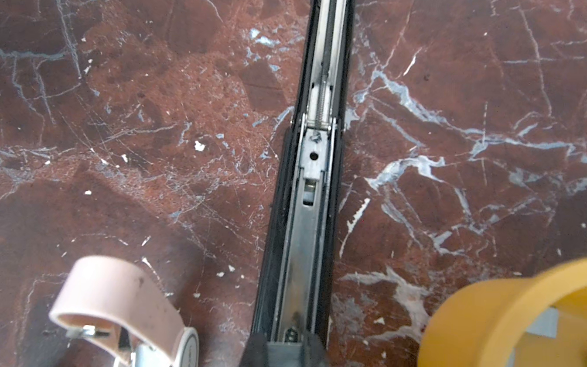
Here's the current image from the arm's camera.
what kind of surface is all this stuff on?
it's on a reddish-brown, marble-look surface with pale veins.
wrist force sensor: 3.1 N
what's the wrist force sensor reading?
3.1 N
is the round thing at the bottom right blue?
no, it's yellow
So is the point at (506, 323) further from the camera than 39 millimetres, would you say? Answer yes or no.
Yes
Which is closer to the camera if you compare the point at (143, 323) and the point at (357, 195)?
The point at (143, 323)
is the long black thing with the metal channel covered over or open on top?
open, the metal inside shows
